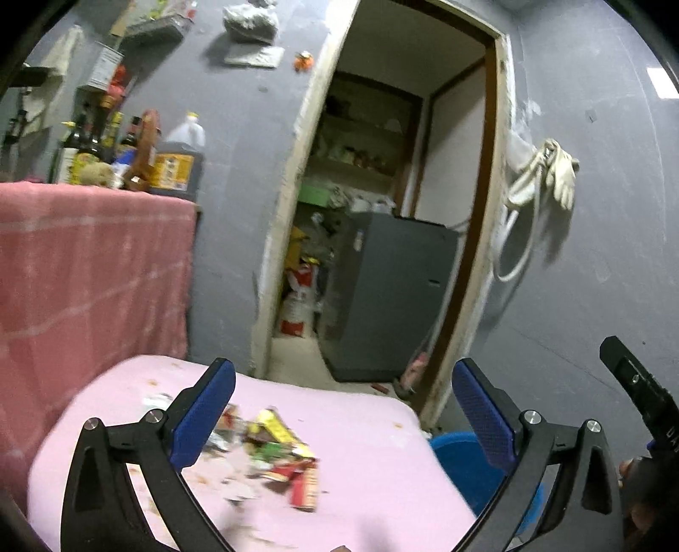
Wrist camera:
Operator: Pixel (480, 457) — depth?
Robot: approximately 40.2 centimetres
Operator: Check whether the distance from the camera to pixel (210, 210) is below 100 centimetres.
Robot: yes
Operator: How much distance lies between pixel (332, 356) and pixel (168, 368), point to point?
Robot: approximately 105.7 centimetres
